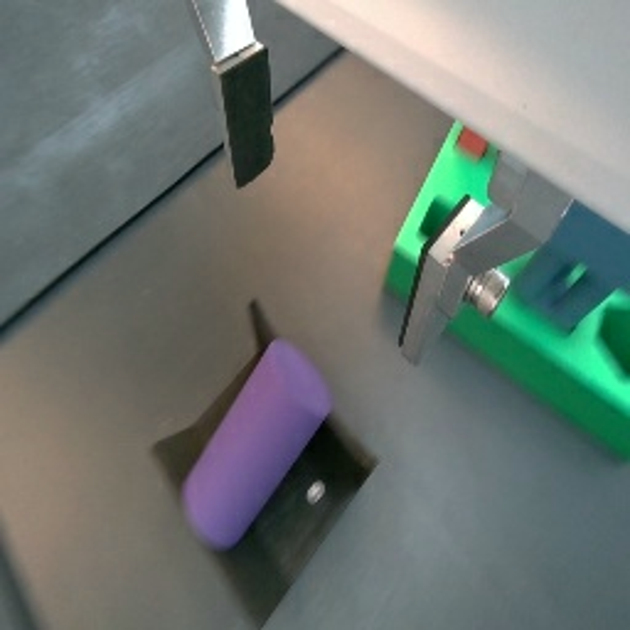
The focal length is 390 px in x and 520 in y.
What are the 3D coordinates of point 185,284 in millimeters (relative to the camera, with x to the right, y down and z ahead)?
(-115, -22, 362)

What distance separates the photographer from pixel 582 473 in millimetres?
310

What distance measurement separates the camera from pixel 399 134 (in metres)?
0.430

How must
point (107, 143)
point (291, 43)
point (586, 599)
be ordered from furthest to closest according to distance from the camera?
point (291, 43) → point (107, 143) → point (586, 599)

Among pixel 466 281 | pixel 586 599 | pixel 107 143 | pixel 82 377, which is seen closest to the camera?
pixel 466 281

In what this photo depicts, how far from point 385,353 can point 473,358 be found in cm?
7.9

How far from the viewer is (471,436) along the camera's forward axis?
1.045 ft

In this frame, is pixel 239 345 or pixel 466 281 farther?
pixel 239 345

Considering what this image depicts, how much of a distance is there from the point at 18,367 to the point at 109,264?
10.1 centimetres

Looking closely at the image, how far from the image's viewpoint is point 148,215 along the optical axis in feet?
1.270

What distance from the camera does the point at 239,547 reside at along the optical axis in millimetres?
267

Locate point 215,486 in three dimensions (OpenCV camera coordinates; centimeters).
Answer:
(-5.8, 8.1, 24.1)

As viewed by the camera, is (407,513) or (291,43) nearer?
(407,513)

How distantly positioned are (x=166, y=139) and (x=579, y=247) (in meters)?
0.359

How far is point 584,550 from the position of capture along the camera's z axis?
29.1 centimetres

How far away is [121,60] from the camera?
35.9cm

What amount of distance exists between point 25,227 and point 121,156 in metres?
0.096

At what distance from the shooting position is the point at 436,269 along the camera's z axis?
0.109 meters

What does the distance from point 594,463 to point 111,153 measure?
0.473 meters

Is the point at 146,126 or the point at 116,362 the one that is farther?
the point at 146,126

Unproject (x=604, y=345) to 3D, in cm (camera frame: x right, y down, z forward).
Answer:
(26.6, 2.1, 34.2)

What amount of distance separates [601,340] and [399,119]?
0.262 m

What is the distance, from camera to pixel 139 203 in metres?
0.379
